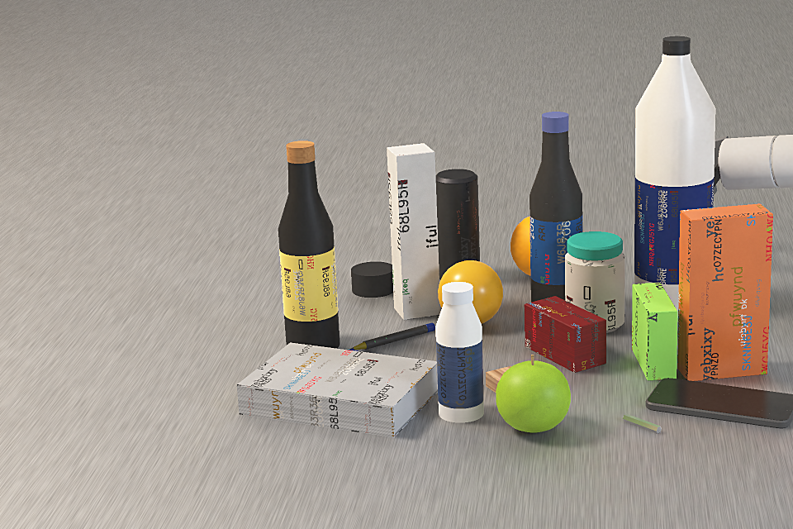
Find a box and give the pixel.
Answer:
(724, 292)

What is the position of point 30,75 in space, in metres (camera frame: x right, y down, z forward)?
(-0.745, -0.385, 3.199)

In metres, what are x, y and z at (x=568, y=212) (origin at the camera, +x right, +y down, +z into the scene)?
(0.193, -0.058, 1.759)

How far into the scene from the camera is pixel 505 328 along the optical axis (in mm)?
1773

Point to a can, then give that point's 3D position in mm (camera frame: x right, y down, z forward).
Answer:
(457, 217), at (73, -56, 1883)

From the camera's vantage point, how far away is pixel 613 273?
1720 millimetres

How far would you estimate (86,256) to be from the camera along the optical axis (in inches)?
81.90

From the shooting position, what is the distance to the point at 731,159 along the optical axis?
1.857 m

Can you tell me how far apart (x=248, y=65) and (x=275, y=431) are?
176.2cm

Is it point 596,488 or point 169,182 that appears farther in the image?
point 169,182

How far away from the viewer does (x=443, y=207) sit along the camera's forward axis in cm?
188.5

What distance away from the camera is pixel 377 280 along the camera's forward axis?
1879 mm

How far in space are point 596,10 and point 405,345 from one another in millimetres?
2050

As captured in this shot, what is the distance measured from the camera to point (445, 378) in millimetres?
1532

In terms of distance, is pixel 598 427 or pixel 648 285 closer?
pixel 598 427

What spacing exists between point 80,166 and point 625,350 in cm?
113.9

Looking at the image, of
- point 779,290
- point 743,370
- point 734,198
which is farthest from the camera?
point 734,198

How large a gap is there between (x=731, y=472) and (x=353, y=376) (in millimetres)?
389

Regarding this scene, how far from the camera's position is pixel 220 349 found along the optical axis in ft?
5.745
